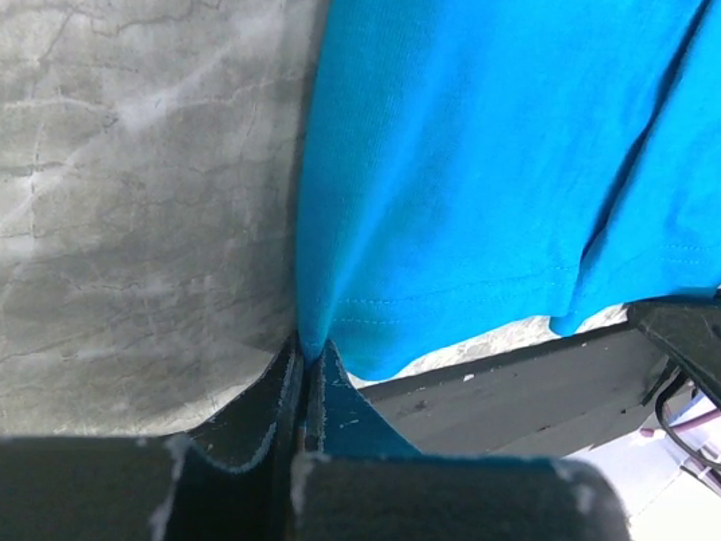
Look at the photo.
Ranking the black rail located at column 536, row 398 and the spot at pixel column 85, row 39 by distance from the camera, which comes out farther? the black rail located at column 536, row 398
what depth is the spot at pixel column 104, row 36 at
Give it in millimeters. 82 millimeters
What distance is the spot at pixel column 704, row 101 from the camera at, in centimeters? 17 centimeters
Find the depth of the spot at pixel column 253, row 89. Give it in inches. 4 inches
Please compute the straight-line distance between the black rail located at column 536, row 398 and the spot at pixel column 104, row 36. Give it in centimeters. 25 centimeters
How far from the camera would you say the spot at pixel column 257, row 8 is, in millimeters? 92 millimeters
